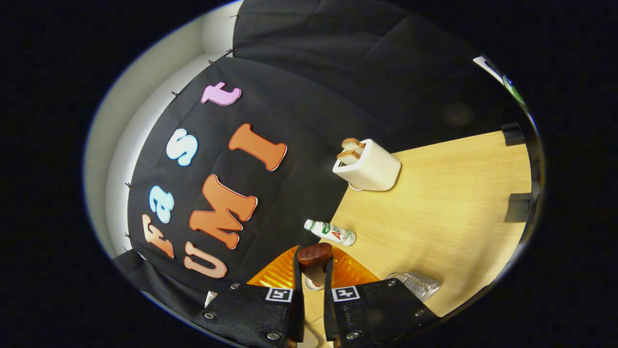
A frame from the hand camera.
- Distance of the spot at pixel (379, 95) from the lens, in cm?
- 58 cm
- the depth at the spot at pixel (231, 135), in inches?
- 26 in
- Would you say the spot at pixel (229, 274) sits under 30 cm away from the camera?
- No
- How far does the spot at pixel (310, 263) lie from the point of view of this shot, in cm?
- 10 cm
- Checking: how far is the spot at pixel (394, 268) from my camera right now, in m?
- 0.27 m
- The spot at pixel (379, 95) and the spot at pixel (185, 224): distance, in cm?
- 128 cm
